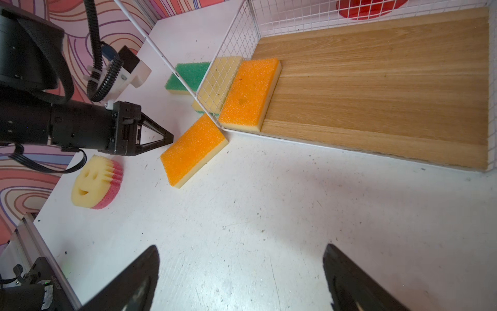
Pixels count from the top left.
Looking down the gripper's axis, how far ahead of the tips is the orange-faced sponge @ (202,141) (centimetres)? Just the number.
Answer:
21.0
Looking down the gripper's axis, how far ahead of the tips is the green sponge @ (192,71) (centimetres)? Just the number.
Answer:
35.6
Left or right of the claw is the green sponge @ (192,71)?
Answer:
left
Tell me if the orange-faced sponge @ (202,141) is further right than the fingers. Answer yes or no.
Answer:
No.
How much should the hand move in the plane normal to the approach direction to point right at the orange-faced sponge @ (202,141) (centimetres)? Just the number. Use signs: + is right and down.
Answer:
(-5.7, 2.6)
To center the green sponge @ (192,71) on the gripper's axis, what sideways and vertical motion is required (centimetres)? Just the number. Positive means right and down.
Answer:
(-9.6, -6.8)
